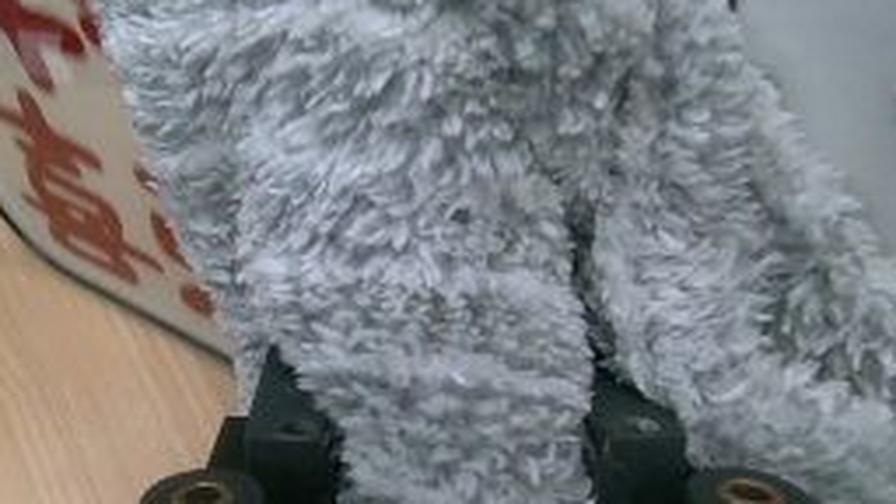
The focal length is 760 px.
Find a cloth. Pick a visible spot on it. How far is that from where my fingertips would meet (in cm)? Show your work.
Where the fingertips would meet: pixel (429, 379), depth ~ 11.2 cm
Cloth: pixel (453, 337), depth ~ 7.5 cm
Forward = object depth - fingertip depth = 7.5 - 11.2 = -3.7 cm
Right of the fingertips ~ 0.0 cm
Down from the fingertips ~ -0.6 cm
Straight-line distance = sqrt(forward**2 + right**2 + down**2) = sqrt((-3.7)**2 + 0.0**2 + (-0.6)**2) = 3.7 cm
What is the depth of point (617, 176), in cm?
7.7
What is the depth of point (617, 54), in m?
0.070
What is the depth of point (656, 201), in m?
0.077
